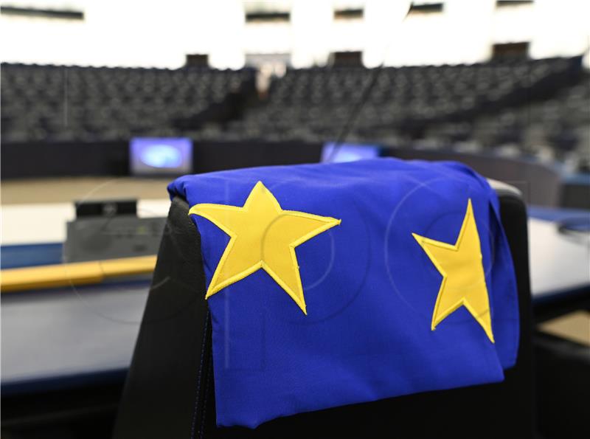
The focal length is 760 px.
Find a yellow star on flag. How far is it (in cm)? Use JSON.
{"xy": [262, 240], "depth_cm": 95.1}
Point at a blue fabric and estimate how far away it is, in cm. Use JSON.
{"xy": [355, 291], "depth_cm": 97.6}
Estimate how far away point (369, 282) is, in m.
0.983
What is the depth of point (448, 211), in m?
1.046
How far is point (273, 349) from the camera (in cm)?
94.1
